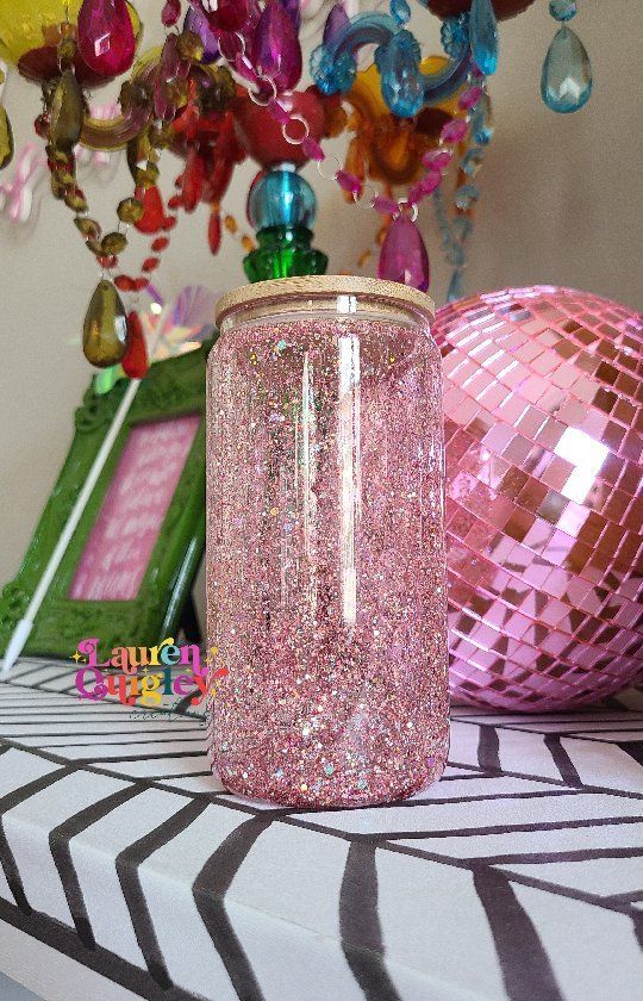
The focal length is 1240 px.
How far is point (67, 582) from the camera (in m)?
0.682
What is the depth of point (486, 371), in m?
0.428
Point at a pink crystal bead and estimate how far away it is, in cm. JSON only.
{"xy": [404, 255], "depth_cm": 53.4}
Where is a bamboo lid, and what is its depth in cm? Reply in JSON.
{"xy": [324, 291], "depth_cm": 36.4}
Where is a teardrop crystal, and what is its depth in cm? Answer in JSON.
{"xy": [105, 327], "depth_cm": 53.3}
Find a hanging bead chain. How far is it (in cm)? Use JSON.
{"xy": [145, 178], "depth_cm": 54.0}
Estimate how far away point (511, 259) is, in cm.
59.4
